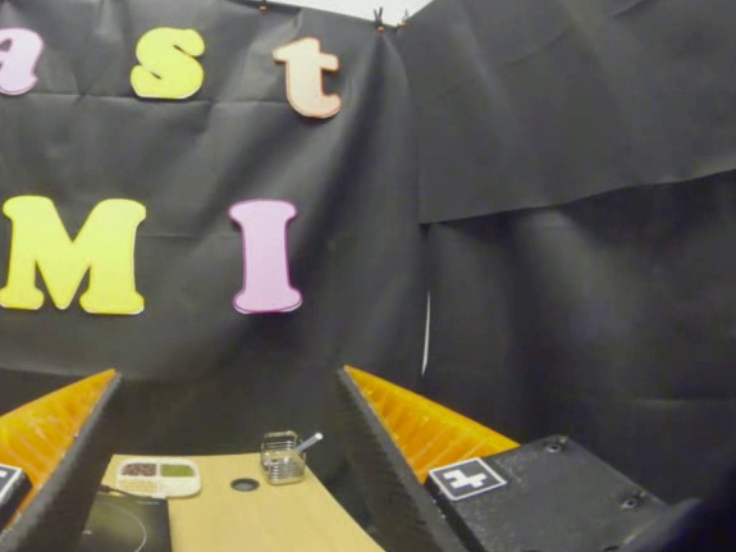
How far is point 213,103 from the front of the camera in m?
0.944

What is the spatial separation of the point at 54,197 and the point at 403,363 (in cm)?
101.6

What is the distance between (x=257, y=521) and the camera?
0.566m

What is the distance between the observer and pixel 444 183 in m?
1.046

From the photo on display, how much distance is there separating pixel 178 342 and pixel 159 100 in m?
0.715

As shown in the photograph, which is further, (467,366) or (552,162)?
(467,366)

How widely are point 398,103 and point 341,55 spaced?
25.3cm

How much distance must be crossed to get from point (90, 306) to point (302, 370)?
55.0 cm

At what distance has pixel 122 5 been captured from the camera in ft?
2.638

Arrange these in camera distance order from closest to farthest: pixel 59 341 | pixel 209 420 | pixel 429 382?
pixel 59 341
pixel 209 420
pixel 429 382

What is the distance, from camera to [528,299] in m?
0.834

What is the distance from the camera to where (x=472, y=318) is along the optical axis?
0.966m

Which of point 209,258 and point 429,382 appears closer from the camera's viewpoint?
point 209,258

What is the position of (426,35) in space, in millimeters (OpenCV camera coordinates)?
(253, -816, 1083)

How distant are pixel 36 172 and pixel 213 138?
1.549 feet

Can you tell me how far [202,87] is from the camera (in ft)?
3.055

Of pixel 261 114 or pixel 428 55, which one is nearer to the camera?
pixel 261 114

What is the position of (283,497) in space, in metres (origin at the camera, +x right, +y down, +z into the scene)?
(-0.111, 0.477, 0.661)

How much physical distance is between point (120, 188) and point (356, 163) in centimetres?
62.7

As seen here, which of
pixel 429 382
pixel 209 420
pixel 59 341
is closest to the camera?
pixel 59 341

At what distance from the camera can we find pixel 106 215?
0.812 meters

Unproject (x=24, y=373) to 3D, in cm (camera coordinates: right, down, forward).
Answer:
(-75.9, 30.5, 69.0)

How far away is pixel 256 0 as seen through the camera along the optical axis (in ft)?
3.362
